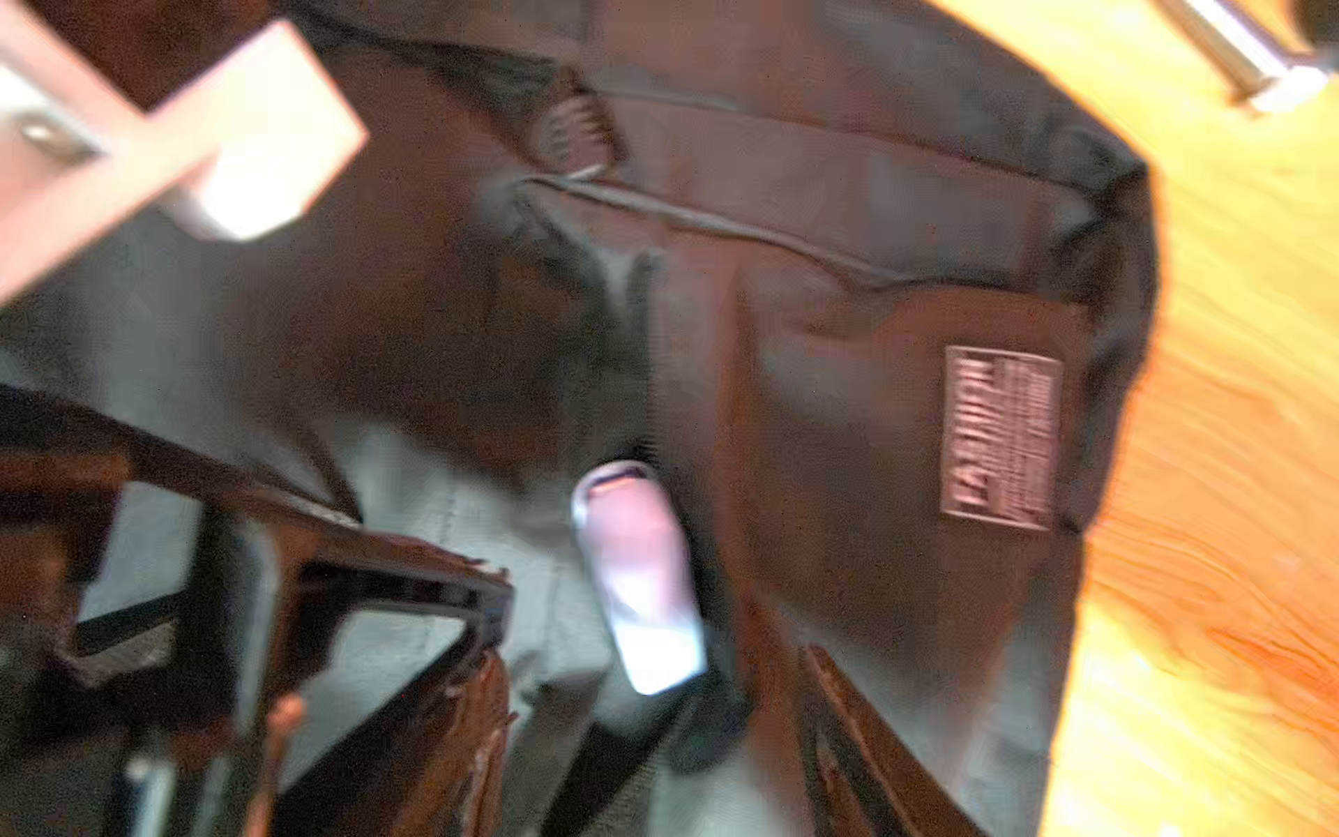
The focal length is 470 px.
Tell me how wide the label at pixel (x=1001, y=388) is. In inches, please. 1.3in
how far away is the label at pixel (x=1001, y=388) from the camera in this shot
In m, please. 0.130m
